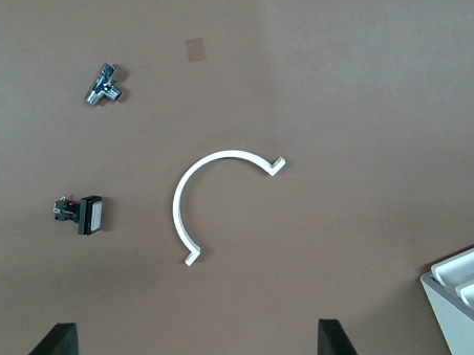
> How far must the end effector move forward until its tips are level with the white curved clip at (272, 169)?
39.5 cm forward.
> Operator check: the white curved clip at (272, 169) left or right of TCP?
Right, I think.
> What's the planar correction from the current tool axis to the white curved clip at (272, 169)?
Go 7.3 cm right and 3.8 cm up.
